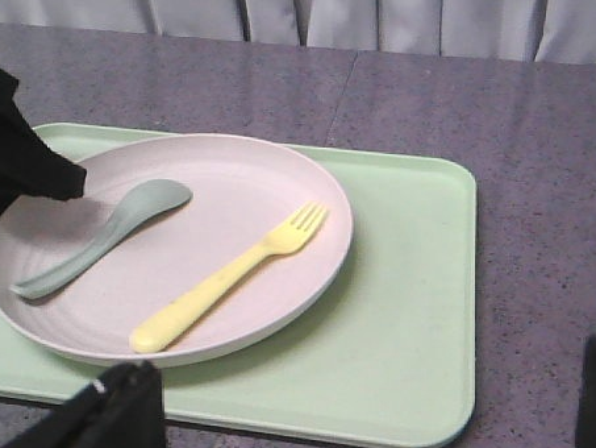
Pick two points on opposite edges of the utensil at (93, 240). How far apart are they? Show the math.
Real size ≈ 13.1 cm
Opposite edges: (16, 293), (177, 183)
Size in pixels = sqrt((177 - 16)^2 + (293 - 183)^2) = 195 px
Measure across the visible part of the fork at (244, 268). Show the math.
Real size ≈ 16.0 cm
Opposite edges: (133, 350), (326, 209)
Size in pixels = sqrt((326 - 133)^2 + (350 - 209)^2) = 239 px
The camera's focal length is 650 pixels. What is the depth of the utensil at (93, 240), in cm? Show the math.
Distance from the camera = focal length * real size / size in pixels = 650 * 13.1 / 195 = 43.7 cm
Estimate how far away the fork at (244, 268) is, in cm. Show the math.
Distance from the camera = focal length * real size / size in pixels = 650 * 16.0 / 239 = 43.5 cm
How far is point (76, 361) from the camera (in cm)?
36.2
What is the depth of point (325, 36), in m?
0.726
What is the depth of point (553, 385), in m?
0.355
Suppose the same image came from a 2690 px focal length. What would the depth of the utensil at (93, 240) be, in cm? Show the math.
Distance from the camera = focal length * real size / size in pixels = 2690 * 13.1 / 195 = 180.7 cm
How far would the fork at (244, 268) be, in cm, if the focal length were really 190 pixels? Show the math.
Distance from the camera = focal length * real size / size in pixels = 190 * 16.0 / 239 = 12.7 cm
